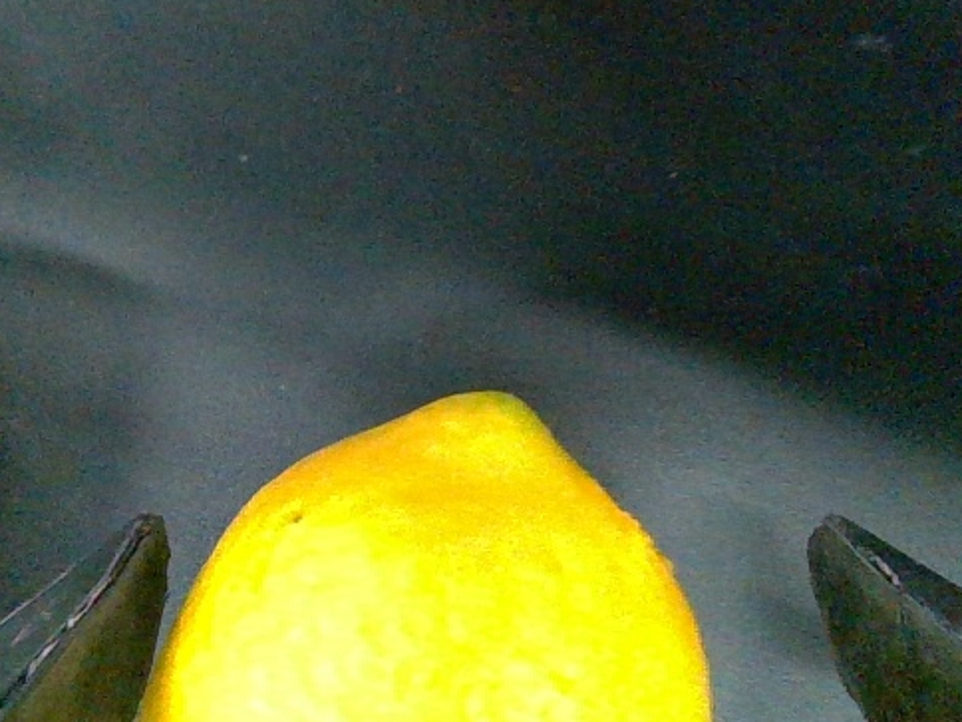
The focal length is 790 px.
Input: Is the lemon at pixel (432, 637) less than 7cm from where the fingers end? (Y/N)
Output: Y.
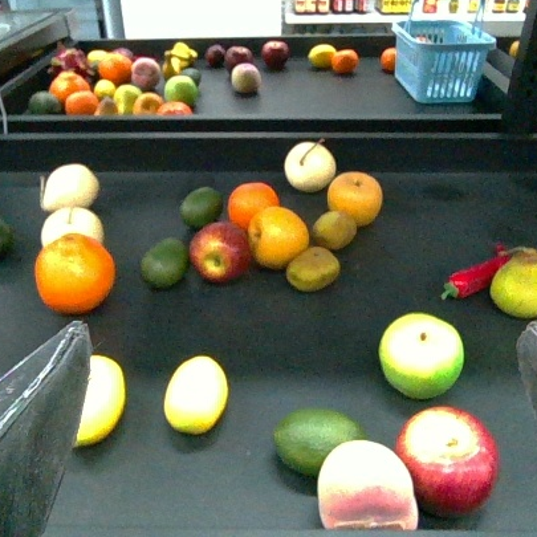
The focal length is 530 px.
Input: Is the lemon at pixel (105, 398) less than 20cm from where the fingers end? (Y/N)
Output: N.
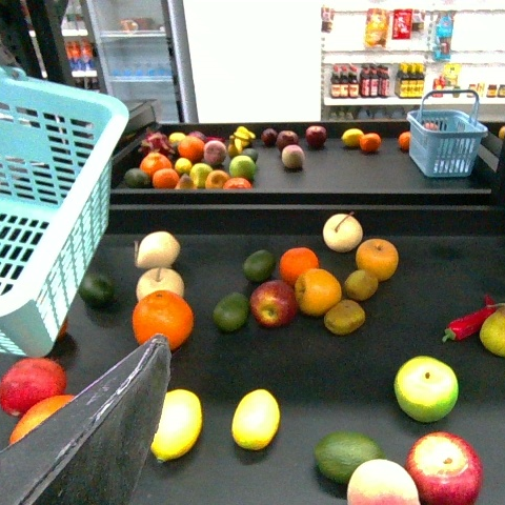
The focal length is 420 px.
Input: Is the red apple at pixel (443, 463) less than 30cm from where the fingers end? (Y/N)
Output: N.
